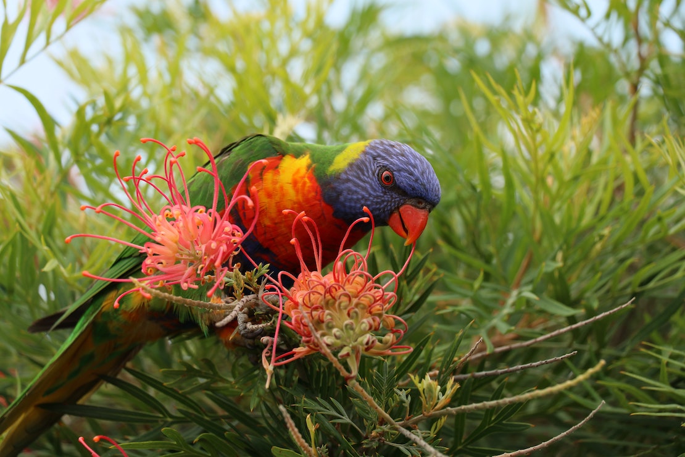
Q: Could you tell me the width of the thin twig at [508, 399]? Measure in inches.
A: Probably around 0.1 in.
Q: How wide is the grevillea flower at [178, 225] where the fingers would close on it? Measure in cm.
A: Around 8.8 cm, I'd say.
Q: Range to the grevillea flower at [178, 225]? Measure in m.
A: The grevillea flower at [178, 225] sits about 0.444 m away.
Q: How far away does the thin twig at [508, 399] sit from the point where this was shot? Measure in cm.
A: 38.1 cm from the camera.
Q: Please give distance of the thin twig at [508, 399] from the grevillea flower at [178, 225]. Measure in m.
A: 0.187 m
